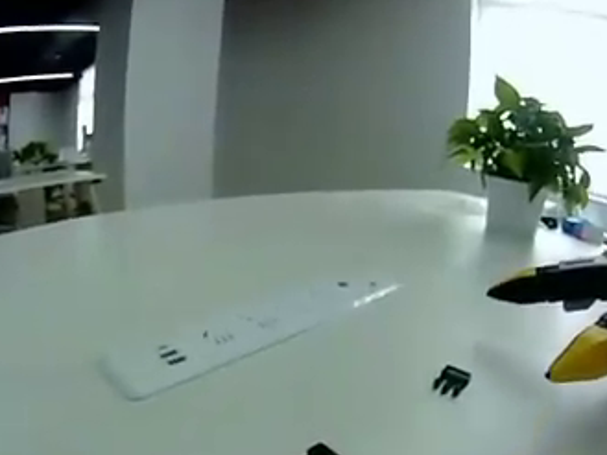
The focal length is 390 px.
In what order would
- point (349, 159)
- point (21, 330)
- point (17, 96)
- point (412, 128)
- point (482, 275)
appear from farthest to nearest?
1. point (17, 96)
2. point (349, 159)
3. point (412, 128)
4. point (482, 275)
5. point (21, 330)

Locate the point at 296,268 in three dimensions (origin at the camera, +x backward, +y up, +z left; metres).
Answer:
(-0.447, -0.046, 0.008)

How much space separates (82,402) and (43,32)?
18.122ft

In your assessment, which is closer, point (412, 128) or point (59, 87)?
point (412, 128)

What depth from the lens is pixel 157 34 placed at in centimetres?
217.0

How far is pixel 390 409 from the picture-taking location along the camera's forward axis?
0.663 ft

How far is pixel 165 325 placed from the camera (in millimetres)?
284

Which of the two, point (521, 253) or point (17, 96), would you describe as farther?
point (17, 96)

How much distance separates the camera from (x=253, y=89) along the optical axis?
3187 mm

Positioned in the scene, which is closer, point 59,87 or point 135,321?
point 135,321

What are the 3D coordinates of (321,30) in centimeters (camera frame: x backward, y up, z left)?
(-270.1, 150.8, -15.2)

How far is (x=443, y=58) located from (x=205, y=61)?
5.029ft

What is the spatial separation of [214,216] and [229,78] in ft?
9.851

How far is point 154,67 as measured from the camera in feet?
7.273

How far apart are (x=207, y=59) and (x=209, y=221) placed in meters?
2.187

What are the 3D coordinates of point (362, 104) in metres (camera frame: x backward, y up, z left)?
(-2.593, 0.861, -0.405)

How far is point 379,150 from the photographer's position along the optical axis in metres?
2.566

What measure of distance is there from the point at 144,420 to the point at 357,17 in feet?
9.458

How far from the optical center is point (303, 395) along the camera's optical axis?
0.693 feet

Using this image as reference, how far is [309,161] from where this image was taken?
2.937 m

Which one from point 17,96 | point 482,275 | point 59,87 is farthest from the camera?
point 59,87

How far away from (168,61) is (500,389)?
2.572 m

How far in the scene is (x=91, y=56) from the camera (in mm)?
4820
